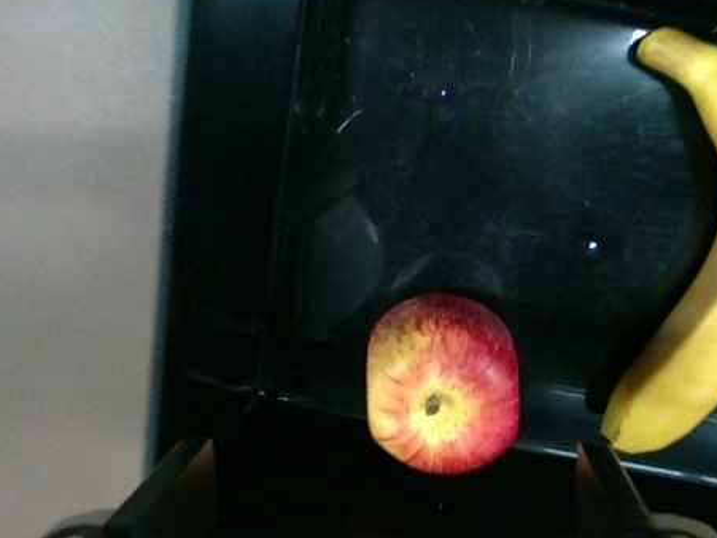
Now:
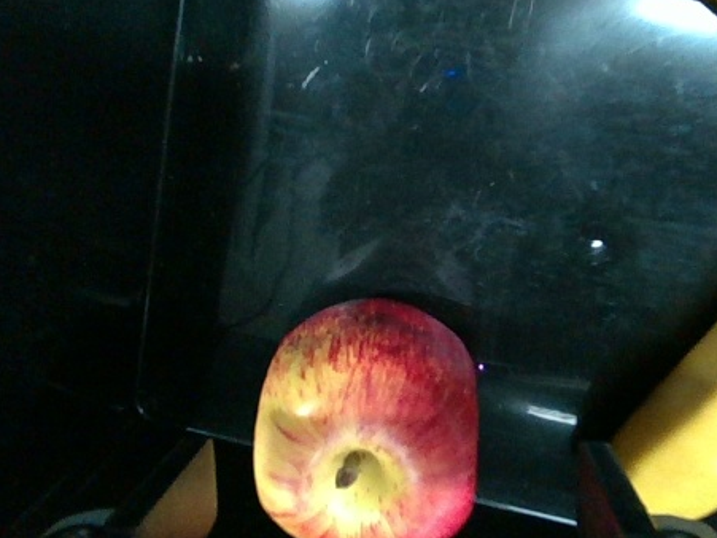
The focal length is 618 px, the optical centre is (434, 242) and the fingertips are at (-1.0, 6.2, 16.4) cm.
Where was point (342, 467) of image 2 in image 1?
[428, 402]
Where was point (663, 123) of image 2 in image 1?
[632, 156]
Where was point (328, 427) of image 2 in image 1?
[420, 372]
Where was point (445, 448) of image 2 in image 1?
[498, 382]
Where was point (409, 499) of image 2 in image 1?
[476, 420]
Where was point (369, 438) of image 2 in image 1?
[447, 379]
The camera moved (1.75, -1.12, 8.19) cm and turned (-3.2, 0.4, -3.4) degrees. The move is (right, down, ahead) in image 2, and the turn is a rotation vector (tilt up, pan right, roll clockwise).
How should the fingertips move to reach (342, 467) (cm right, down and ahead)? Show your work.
In image 1: (428, 402)
Lens distortion: small
Corrected for the turn = (428, 402) rotated by (3.2, -0.4, 3.4) degrees = (415, 365)
Shift in y = 365 - 467 = -102 px
Pixels from centre = 365 - 242 = 123 px
Depth = (focal length × move down - pixels from centre × move ahead) / shift = (618 × (-1.12) - 123 × 8.19) / (-102) = (-692.16 - 1007.37) / (-102) = -1699.53 / (-102) = 16.7 cm
Right of the camera = (x - centre x) × depth / focal length = (342 - 434) × 16.7 / 618 = -2.5 cm
Down from the camera = (y - centre y) × depth / focal length = (467 - 242) × 16.7 / 618 = 6.1 cm
From the fingertips = (right, down, depth) - fingertips = (-2.5, 6.1, 16.7) - (-1.0, 6.2, 16.4) = (-1.5, -0.1, 0.3) cm
Would closing now pinch that exact spot? yes
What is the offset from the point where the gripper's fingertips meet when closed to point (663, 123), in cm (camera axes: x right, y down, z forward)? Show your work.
In image 1: (632, 156)
Lens distortion: small
Corrected for the turn = (632, 156) rotated by (3.2, -0.4, 3.4) degrees = (635, 133)
Shift in x = 635 - 663 = -28 px
Pixels from centre = 635 - 434 = 201 px
Depth = (focal length × move right - pixels from centre × move ahead) / shift = (618 × 1.75 - 201 × 8.19) / (-28) = (1081.5 - 1646.19) / (-28) = -564.69 / (-28) = 20.2 cm
Right of the camera = (x - centre x) × depth / focal length = (663 - 434) × 20.2 / 618 = 7.5 cm
Down from the camera = (y - centre y) × depth / focal length = (123 - 242) × 20.2 / 618 = -3.9 cm
From the fingertips = (right, down, depth) - fingertips = (7.5, -3.9, 20.2) - (-1.0, 6.2, 16.4) = (8.5, -10.1, 3.8) cm
Would closing now pinch that exact spot? no
